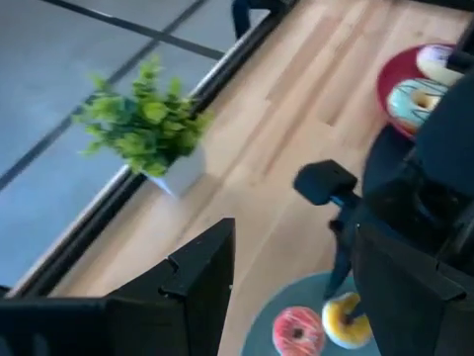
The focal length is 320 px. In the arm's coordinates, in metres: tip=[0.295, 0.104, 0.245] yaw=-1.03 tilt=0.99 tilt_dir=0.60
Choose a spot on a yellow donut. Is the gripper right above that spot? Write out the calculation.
Yellow donut: pixel (351, 335)
Where the gripper would land: (303, 352)
Gap right in the image ≈ 0.045 m
Gap up in the image ≈ 0.010 m
Image right, in the arm's axes = (cos(yaw), sin(yaw)) = (cos(-1.03), sin(-1.03)) = (0.515, -0.857)
Image up, in the arm's axes = (-sin(yaw), cos(yaw)) = (0.857, 0.515)
Move = gap right · image right + gap up · image up = 0.045 · (0.515, -0.857) + 0.010 · (0.857, 0.515) = (0.032, -0.033) m
Goal = tip + move = (0.295, 0.104) + (0.032, -0.033) = (0.327, 0.071) m
Distance to move = √(0.032² + (-0.033)²) = 0.046 m
Lined up (within 0.02 m)? 0.046 ≥ 0.02, so no
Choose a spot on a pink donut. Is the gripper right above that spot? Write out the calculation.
Pink donut: pixel (298, 330)
Where the gripper would land: (303, 352)
Gap right in the image ≈ -0.003 m
Gap up in the image ≈ 0.016 m
Image right, in the arm's axes = (cos(yaw), sin(yaw)) = (cos(-1.03), sin(-1.03)) = (0.515, -0.857)
Image up, in the arm's axes = (-sin(yaw), cos(yaw)) = (0.857, 0.515)
Move = gap right · image right + gap up · image up = -0.003 · (0.515, -0.857) + 0.016 · (0.857, 0.515) = (0.012, 0.011) m
Goal = tip + move = (0.295, 0.104) + (0.012, 0.011) = (0.307, 0.115) m
Distance to move = √(0.012² + 0.011²) = 0.016 m
Lined up (within 0.02 m)? 0.016 < 0.02, so yes
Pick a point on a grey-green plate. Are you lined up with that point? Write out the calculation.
Grey-green plate: pixel (302, 293)
Where the gripper would land: (303, 352)
Gap right in the image ≈ 0.003 m
Gap up in the image ≈ 0.053 m
Image right, in the arm's axes = (cos(yaw), sin(yaw)) = (cos(-1.03), sin(-1.03)) = (0.515, -0.857)
Image up, in the arm's axes = (-sin(yaw), cos(yaw)) = (0.857, 0.515)
Move = gap right · image right + gap up · image up = 0.003 · (0.515, -0.857) + 0.053 · (0.857, 0.515) = (0.047, 0.025) m
Goal = tip + move = (0.295, 0.104) + (0.047, 0.025) = (0.342, 0.129) m
Distance to move = √(0.047² + 0.025²) = 0.053 m
Lined up (within 0.02 m)? 0.053 ≥ 0.02, so no
